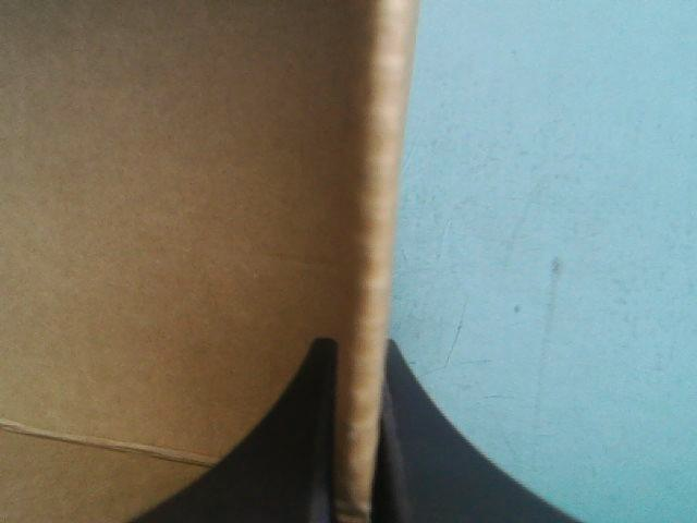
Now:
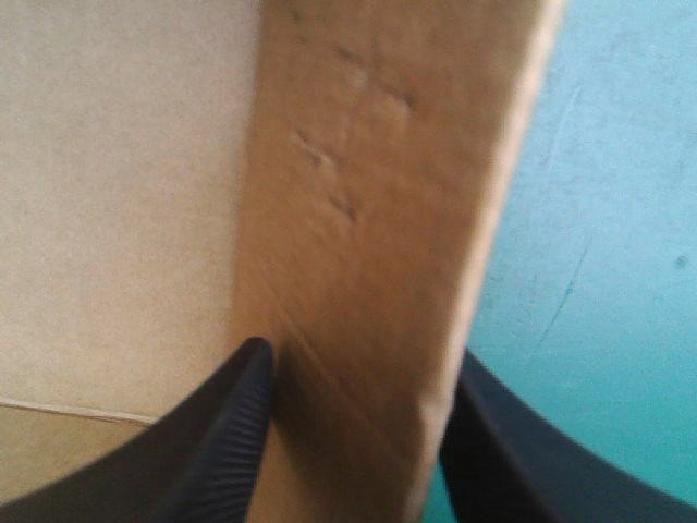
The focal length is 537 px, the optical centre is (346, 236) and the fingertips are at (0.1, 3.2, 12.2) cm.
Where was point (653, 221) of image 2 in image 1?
[498, 287]
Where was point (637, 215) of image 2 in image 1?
[490, 283]
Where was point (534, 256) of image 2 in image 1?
[439, 307]
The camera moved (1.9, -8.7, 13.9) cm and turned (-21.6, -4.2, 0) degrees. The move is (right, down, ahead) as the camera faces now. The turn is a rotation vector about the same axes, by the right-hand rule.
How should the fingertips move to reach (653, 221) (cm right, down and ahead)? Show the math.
Match in image 1: (498, 287)
Lens distortion: small
With the camera's turn undone = (498, 287) rotated by (21.6, 4.2, 0) degrees = (548, 79)
Parallax in y = 79 - 221 = -142 px
Pixels from centre = 79 - 236 = -157 px
Depth = (focal length · move down - pixels from centre · move ahead) / parallax = (537 · (-8.7) - (-157) · 13.9) / (-142) = (-4671.9 - (-2182.3)) / (-142) = -2489.6 / (-142) = 17.5 cm
Right of the camera = (x - centre x) · depth / focal length = (653 - 346) · 17.5 / 537 = 10.0 cm
Down from the camera = (y - centre y) · depth / focal length = (221 - 236) · 17.5 / 537 = -0.5 cm
From the fingertips = (right, down, depth) - fingertips = (10.0, -0.5, 17.5) - (0.1, 3.2, 12.2) = (9.9, -3.7, 5.3) cm
Between the fingers? no
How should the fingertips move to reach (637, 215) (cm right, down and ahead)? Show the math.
Match in image 1: (490, 283)
Lens distortion: small
With the camera's turn undone = (490, 283) rotated by (21.6, 4.2, 0) degrees = (540, 74)
Parallax in y = 74 - 215 = -141 px
Pixels from centre = 74 - 236 = -162 px
Depth = (focal length · move down - pixels from centre · move ahead) / parallax = (537 · (-8.7) - (-162) · 13.9) / (-141) = (-4671.9 - (-2251.8)) / (-141) = -2420.1 / (-141) = 17.2 cm
Right of the camera = (x - centre x) · depth / focal length = (637 - 346) · 17.2 / 537 = 9.3 cm
Down from the camera = (y - centre y) · depth / focal length = (215 - 236) · 17.2 / 537 = -0.7 cm
From the fingertips = (right, down, depth) - fingertips = (9.3, -0.7, 17.2) - (0.1, 3.2, 12.2) = (9.2, -3.9, 5.0) cm
Between the fingers? no
